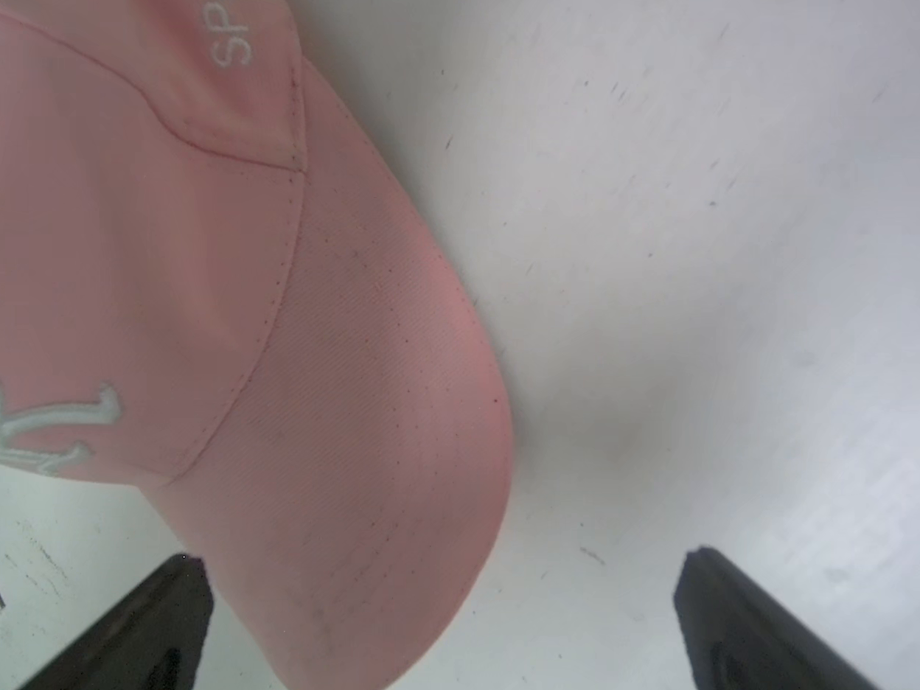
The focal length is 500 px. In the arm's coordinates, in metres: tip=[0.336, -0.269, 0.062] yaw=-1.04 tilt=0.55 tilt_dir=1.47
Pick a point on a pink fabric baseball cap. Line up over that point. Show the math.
Pink fabric baseball cap: pixel (96, 260)
Going straight down, the gripper lands at: (519, 466)
Offset right in the image: about -0.073 m
Offset up in the image: about 0.056 m
Image right, in the arm's axes = (cos(yaw), sin(yaw)) = (cos(-1.04), sin(-1.04)) = (0.506, -0.862)
Image up, in the arm's axes = (-sin(yaw), cos(yaw)) = (0.862, 0.506)
Move = offset right * image right + offset up * image up = -0.073 * (0.506, -0.862) + 0.056 * (0.862, 0.506) = (0.011, 0.091) m
Target = tip + move = (0.336, -0.269) + (0.011, 0.091) = (0.347, -0.178) m
Distance to move = sqrt(0.011^2 + 0.091^2) = 0.092 m
Already lined up (within 0.02 m)? 0.092 >= 0.02, so no
